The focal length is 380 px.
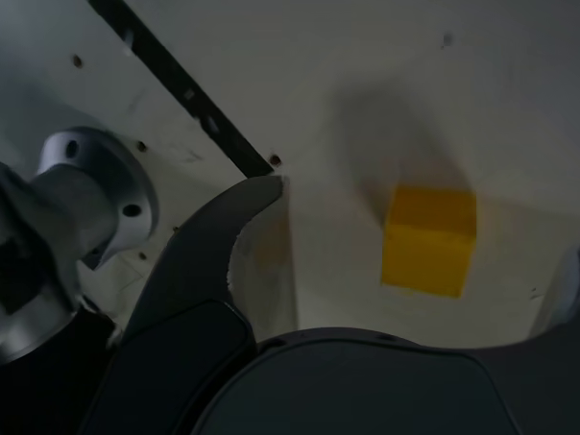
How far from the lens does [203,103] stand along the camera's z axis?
22.8 centimetres

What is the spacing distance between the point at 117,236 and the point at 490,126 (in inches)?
10.35

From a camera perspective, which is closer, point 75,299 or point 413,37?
point 413,37

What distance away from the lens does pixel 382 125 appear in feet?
0.639

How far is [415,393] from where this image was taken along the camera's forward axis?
53mm

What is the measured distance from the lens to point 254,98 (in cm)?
21.3

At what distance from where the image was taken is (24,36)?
253 millimetres

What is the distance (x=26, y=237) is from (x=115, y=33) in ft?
0.436

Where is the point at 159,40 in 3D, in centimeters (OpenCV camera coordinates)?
(-7.6, -10.3, 21.6)

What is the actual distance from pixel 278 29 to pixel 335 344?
173mm

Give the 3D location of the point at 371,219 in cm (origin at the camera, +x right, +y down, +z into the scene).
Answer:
(4.9, 0.1, 22.7)

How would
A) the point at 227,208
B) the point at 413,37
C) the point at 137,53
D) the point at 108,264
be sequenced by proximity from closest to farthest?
the point at 227,208 < the point at 413,37 < the point at 137,53 < the point at 108,264

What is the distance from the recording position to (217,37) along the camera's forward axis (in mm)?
203

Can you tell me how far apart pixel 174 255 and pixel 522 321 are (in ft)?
0.736

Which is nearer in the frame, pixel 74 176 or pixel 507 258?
pixel 507 258

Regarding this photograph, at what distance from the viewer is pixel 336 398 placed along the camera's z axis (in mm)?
54

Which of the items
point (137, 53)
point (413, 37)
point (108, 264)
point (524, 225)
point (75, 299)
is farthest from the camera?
point (108, 264)

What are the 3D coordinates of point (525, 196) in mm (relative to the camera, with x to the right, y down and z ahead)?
(118, -11, 187)

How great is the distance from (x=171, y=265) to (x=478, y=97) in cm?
15.9

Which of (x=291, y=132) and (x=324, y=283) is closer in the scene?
(x=291, y=132)

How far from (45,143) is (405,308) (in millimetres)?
293

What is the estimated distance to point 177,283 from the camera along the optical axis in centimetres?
7.8

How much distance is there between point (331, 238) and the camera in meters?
0.245
